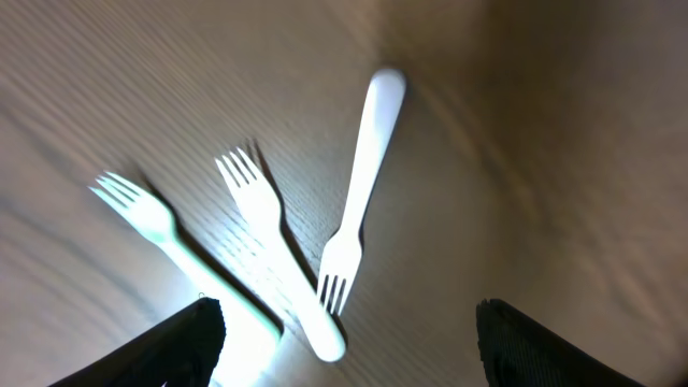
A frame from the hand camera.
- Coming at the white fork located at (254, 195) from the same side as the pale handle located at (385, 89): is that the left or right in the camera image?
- right
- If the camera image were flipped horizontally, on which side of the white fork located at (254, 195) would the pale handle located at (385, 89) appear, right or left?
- left
